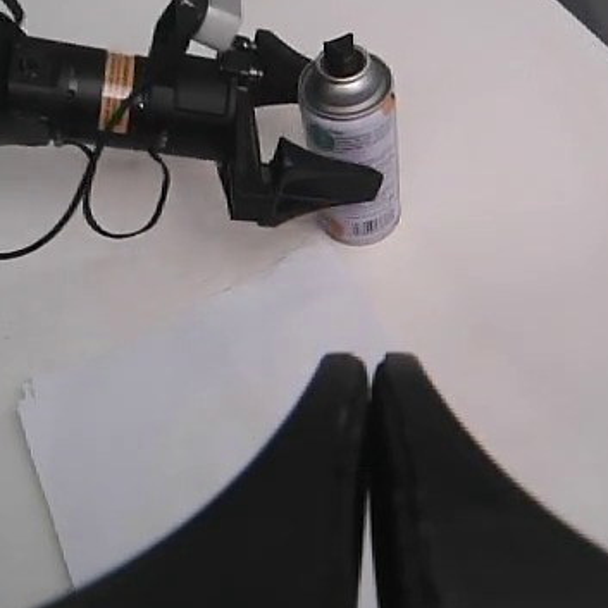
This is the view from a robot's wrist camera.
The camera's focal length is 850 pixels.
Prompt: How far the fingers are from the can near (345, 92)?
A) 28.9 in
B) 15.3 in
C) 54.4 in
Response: B) 15.3 in

